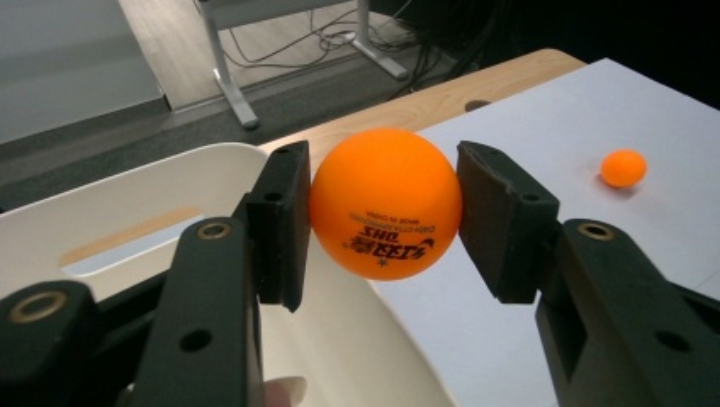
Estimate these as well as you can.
camera to the white bin at (102, 211) distance pls
[A] 940 millimetres [B] 207 millimetres [C] 2004 millimetres [D] 441 millimetres
Answer: B
Distance from camera to pixel (180, 111): does it exceed 1000 millimetres?
[A] No [B] Yes
Answer: B
Tell me how far into the scene pixel (360, 119) sits, measured from the camera.
[A] 523 millimetres [B] 2272 millimetres [C] 1393 millimetres [D] 854 millimetres
Answer: A
How much distance lies between pixel (286, 370) and the white bin at (102, 211), point to point?
[A] 162 millimetres [B] 265 millimetres [C] 433 millimetres
Answer: A
Who is nearer to the camera, pixel (286, 370) or pixel (612, 29)?
[A] pixel (612, 29) [B] pixel (286, 370)
Answer: B
Say the depth of pixel (664, 155).
[A] 440 millimetres [B] 295 millimetres [C] 658 millimetres [D] 984 millimetres
Answer: A
Out of pixel (646, 46) and pixel (478, 94), which is closer in?
[A] pixel (478, 94) [B] pixel (646, 46)
Answer: A
